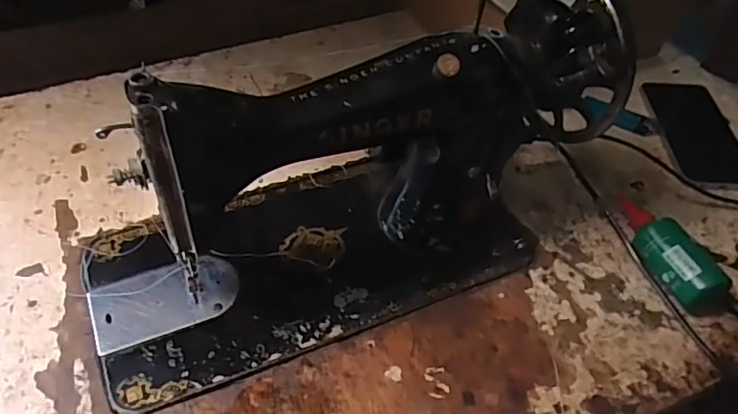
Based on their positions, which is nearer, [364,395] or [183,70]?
[364,395]

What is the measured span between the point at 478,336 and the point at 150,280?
0.28 meters

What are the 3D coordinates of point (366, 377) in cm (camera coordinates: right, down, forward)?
(-0.2, 12.9, 41.4)

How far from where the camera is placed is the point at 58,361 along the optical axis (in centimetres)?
40.7

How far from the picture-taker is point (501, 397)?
0.41 metres

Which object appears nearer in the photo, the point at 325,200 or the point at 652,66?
the point at 325,200

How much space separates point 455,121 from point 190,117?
183 mm

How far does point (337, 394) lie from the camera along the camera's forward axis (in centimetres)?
40.3

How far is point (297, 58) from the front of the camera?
683 millimetres

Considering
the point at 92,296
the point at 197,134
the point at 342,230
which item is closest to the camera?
the point at 197,134

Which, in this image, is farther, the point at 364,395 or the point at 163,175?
the point at 364,395

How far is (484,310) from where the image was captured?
462mm

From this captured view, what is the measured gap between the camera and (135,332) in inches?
16.70

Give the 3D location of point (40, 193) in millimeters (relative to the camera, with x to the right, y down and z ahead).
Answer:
(-313, -13, 520)

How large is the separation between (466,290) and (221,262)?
0.21 meters

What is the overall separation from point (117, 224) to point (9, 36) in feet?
1.07

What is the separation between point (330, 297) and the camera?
46.0cm

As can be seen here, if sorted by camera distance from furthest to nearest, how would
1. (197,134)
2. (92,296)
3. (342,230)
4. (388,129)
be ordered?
1. (342,230)
2. (92,296)
3. (388,129)
4. (197,134)

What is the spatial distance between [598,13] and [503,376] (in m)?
0.27

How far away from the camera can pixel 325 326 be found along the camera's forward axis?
17.39 inches

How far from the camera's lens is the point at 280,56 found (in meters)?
0.68

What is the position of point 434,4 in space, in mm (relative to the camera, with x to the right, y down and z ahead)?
(81, -250, 702)

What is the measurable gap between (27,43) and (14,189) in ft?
0.78
